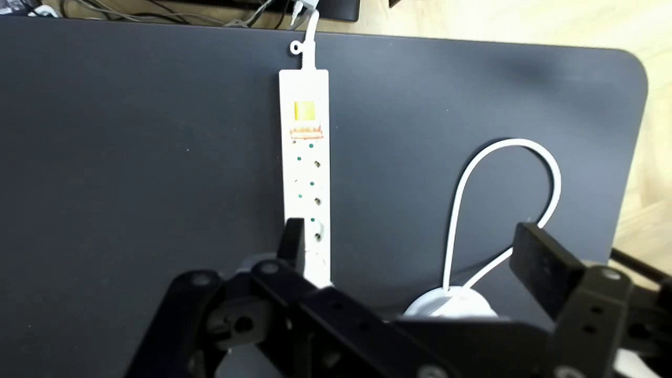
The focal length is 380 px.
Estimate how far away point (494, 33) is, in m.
1.204
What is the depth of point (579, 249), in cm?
52.6
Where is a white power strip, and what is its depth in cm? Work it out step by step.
Position in the image: (307, 178)
Edge pixels: (281, 150), (329, 149)
Size in pixels = √((329 - 281)² + (150 - 149)²) = 48 px
Real size ≈ 5.2 cm
Distance = focal length · real size / size in pixels = 380 · 5.2 / 48 = 41.2 cm
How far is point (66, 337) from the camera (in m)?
0.462
